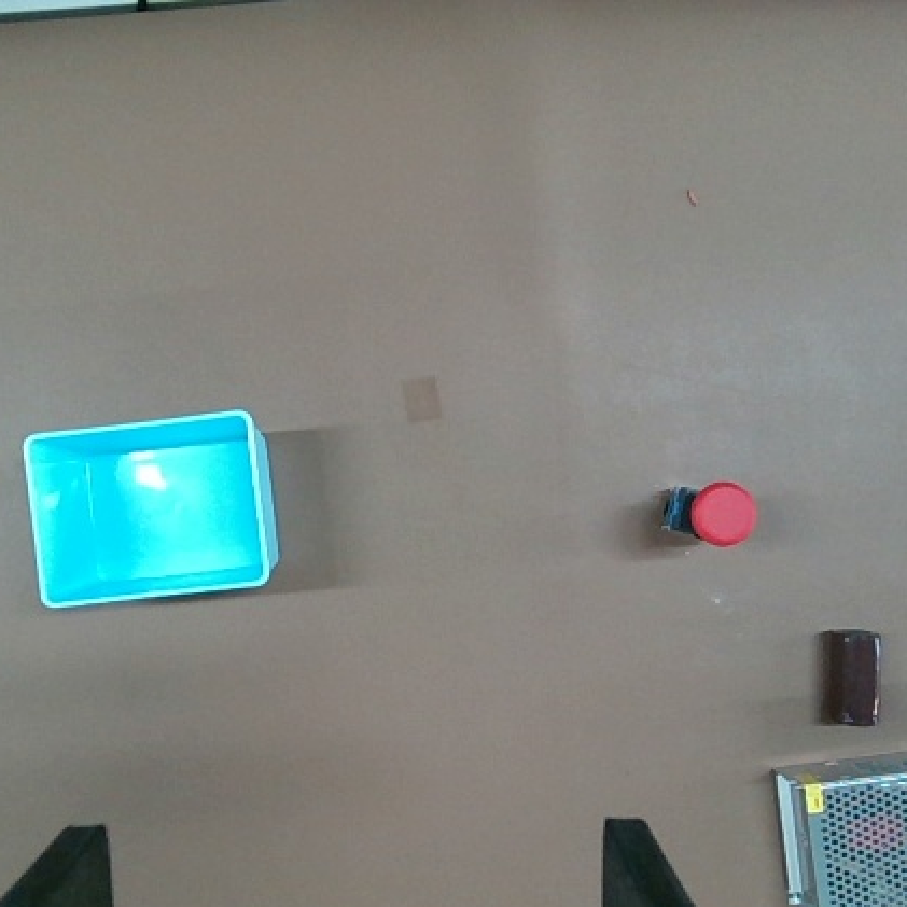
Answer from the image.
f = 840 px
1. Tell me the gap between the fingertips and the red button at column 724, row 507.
about 15.7 in
